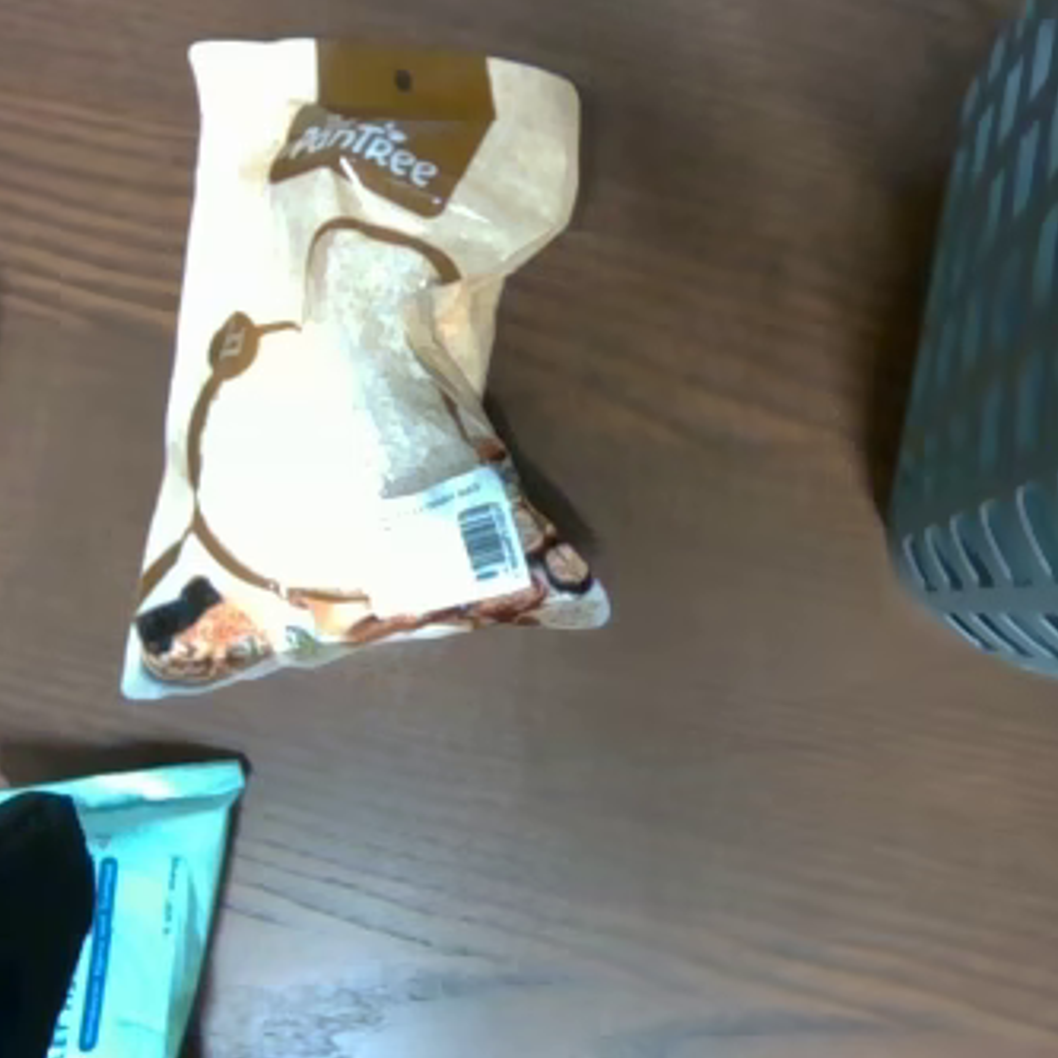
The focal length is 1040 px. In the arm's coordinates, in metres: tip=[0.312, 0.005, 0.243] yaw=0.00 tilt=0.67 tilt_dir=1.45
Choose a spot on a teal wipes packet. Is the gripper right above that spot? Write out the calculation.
Teal wipes packet: at (157, 811)
Spot straight below the gripper: (493, 745)
Gap right in the picture ≈ -0.101 m
Gap up in the picture ≈ -0.020 m
Picture right, in the arm's axes = (cos(yaw), sin(yaw)) = (cos(0.00), sin(0.00)) = (1.000, 0.000)
Picture up, in the arm's axes = (-sin(yaw), cos(yaw)) = (0.000, 1.000)
Move = gap right × picture right + gap up × picture up = -0.101 × (1.000, 0.000) + (-0.020) × (0.000, 1.000) = (-0.101, -0.020) m
Target = tip + move = (0.312, 0.005) + (-0.101, -0.020) = (0.211, -0.015) m
Distance to move = √((-0.101)² + (-0.020)²) = 0.103 m
Lined up (within 0.02 m)? 0.103 ≥ 0.02, so no
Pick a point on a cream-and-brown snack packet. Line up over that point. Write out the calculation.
Cream-and-brown snack packet: at (354, 535)
Spot straight below the gripper: (493, 745)
Gap right in the picture ≈ -0.046 m
Gap up in the picture ≈ 0.065 m
Picture right, in the arm's axes = (cos(yaw), sin(yaw)) = (cos(0.00), sin(0.00)) = (1.000, 0.000)
Picture up, in the arm's axes = (-sin(yaw), cos(yaw)) = (0.000, 1.000)
Move = gap right × picture right + gap up × picture up = -0.046 × (1.000, 0.000) + 0.065 × (0.000, 1.000) = (-0.046, 0.065) m
Target = tip + move = (0.312, 0.005) + (-0.046, 0.065) = (0.266, 0.070) m
Distance to move = √((-0.046)² + 0.065²) = 0.080 m
Lined up before the move (within 0.02 m)? 0.080 ≥ 0.02, so no
